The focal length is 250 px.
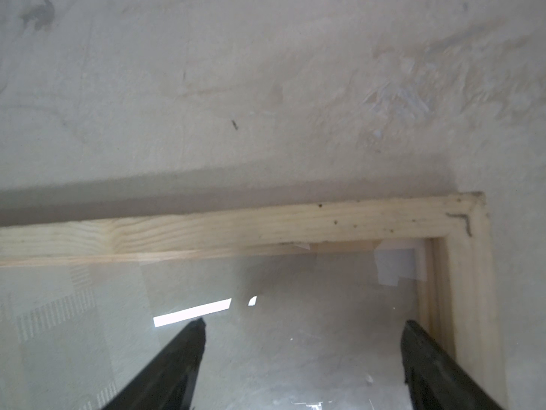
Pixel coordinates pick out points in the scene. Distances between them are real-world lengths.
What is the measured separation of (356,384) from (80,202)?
15.8cm

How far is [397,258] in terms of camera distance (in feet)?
0.336

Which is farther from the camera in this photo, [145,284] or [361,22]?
[145,284]

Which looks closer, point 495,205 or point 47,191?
point 495,205

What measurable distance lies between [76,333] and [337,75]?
176 millimetres

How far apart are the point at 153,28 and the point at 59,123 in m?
0.069

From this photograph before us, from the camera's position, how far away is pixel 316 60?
0.365 feet

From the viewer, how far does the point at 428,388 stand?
7.5 centimetres

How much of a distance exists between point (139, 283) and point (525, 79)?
0.192 meters

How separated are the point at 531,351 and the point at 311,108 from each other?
0.419ft

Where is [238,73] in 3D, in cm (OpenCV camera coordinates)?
(-1.6, -5.9, 12.1)

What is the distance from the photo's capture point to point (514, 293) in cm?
9.1

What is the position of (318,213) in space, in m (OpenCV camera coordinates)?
(0.017, 0.003, 0.093)

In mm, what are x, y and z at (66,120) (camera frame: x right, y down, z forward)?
(-108, -42, 147)

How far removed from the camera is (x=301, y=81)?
0.371 ft

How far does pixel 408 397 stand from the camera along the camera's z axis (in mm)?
101

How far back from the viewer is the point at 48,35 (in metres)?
0.151

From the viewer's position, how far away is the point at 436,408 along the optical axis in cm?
7.5

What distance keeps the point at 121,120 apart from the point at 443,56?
0.155 metres

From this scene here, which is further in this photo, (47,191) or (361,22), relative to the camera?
(47,191)

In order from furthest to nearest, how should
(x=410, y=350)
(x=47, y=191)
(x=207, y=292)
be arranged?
1. (x=47, y=191)
2. (x=207, y=292)
3. (x=410, y=350)

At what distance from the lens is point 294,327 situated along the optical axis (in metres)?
0.114

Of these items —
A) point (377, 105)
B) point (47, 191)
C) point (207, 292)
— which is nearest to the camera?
point (377, 105)
